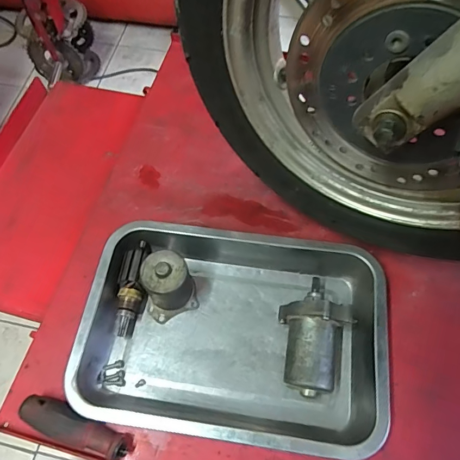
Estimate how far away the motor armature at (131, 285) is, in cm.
45.7
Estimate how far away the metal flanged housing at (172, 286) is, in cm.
43.6
